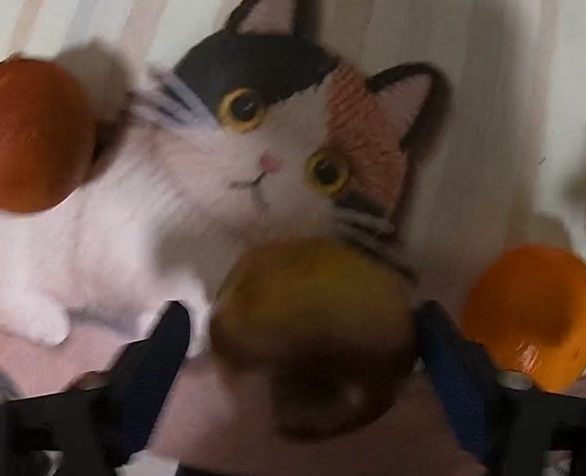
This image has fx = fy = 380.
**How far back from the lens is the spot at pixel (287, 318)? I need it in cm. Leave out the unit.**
9.3

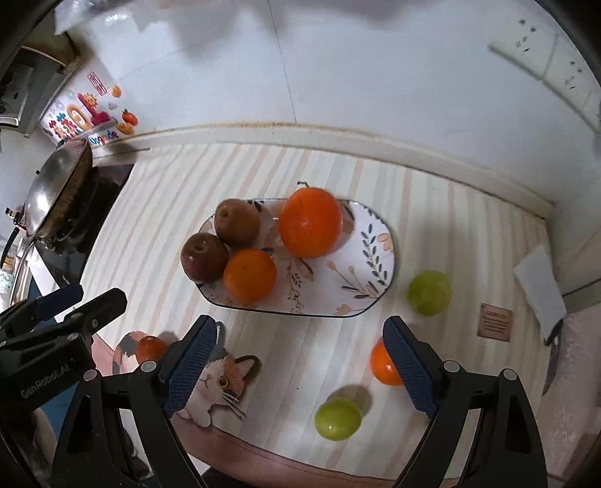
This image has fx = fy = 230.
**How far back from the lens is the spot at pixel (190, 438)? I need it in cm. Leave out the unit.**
23.7

